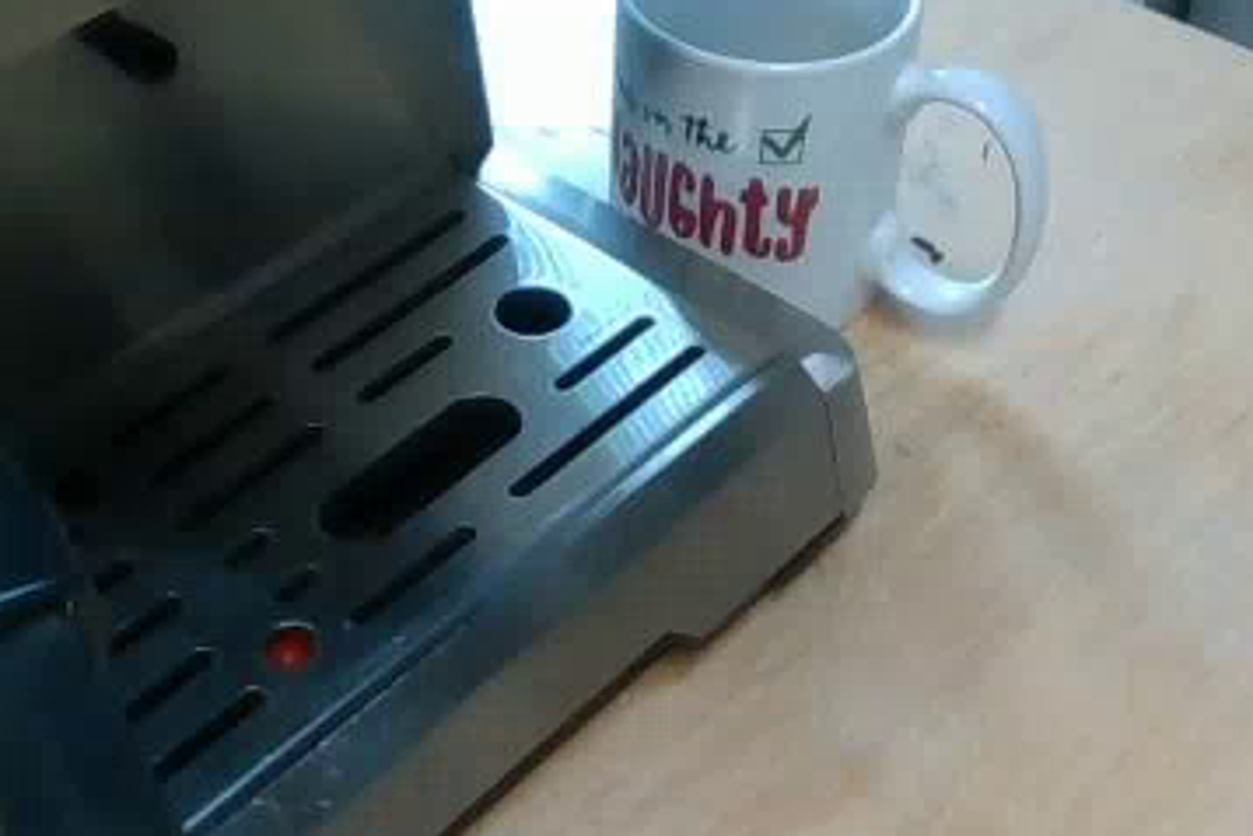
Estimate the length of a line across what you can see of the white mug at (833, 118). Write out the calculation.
True size: about 10.8 cm
Edges: (618, 109), (1037, 127)
Size in pixels = sqrt((1037 - 618)^2 + (127 - 109)^2) = 419 px
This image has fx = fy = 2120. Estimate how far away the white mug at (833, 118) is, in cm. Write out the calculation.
Distance from the camera = focal length * true size / size in pixels = 2120 * 10.8 / 419 = 54.6 cm
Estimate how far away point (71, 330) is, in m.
0.47
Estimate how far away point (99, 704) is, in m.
0.24
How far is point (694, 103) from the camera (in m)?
0.54
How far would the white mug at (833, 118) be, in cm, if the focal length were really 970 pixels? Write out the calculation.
Distance from the camera = focal length * true size / size in pixels = 970 * 10.8 / 419 = 25.0 cm
